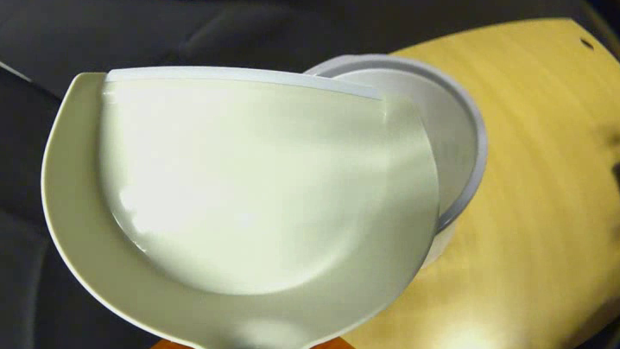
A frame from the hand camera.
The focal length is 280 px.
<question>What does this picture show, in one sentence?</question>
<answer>A pale dustpan-like scoop is seen up close, partly covering a round grey container next to a light wooden surface.</answer>
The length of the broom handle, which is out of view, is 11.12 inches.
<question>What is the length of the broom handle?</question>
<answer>11.12 inches</answer>
<question>What is the depth value of the spot at <123, 203>?</question>
<answer>116 mm</answer>
<question>What's the z-distance of the spot at <180, 198> from the camera?</question>
<answer>124 mm</answer>
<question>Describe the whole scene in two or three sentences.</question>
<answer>A large pale, cream-green dustpan-like scoop fills much of the view, with a light strip along its straight edge. Behind it is a round grey container beside or on a light wooden surface with a curved edge. The background is dark, and a bit of orange shows at the bottom edge.</answer>
<question>Give me the depth of the dustpan seen at <248, 200>.</question>
<answer>133 mm</answer>
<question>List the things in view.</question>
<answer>Pale dustpan-like scoop, round grey container, light wooden surface</answer>
